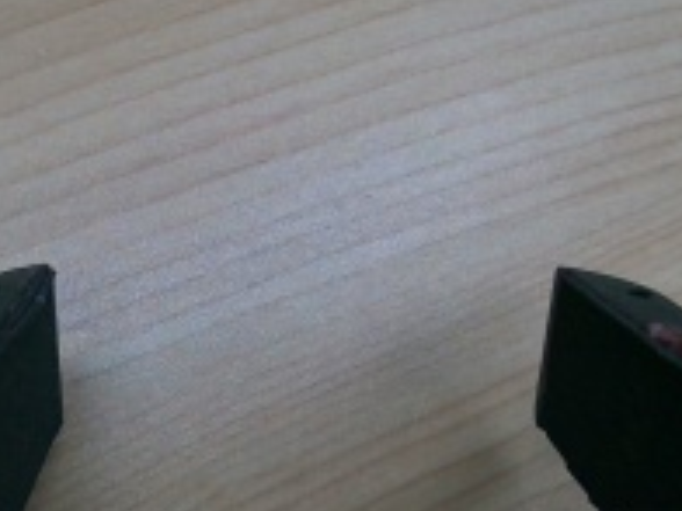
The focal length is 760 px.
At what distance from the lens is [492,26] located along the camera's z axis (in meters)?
0.153

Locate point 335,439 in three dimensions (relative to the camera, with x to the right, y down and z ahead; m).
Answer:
(-0.001, 0.026, 0.109)

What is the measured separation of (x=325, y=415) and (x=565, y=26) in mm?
95

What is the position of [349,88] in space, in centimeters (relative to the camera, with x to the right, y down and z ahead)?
(0.1, -3.0, 13.8)

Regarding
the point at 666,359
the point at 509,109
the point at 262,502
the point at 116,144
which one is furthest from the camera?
the point at 509,109

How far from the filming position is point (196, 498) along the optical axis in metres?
0.100

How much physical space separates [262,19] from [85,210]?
0.170 ft

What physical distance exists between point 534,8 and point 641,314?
91mm

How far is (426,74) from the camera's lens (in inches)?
5.66

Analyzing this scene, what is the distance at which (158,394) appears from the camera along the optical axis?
0.347 ft

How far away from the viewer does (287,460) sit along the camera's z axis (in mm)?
106

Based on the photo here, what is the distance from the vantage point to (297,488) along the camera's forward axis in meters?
0.104

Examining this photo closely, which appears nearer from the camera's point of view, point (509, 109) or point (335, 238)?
point (335, 238)

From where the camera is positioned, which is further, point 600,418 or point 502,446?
point 502,446

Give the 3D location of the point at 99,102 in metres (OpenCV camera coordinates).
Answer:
(-0.042, -0.026, 0.126)

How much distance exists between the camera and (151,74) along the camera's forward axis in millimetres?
130

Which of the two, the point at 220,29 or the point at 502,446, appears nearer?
the point at 502,446

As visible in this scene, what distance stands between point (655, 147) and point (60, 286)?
0.356 ft

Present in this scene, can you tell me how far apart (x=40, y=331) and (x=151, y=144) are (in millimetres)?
52

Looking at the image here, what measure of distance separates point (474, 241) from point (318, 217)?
0.026 meters

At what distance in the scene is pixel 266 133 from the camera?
0.427 ft

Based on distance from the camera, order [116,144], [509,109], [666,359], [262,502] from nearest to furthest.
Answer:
[666,359] → [262,502] → [116,144] → [509,109]

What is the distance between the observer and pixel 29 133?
120mm
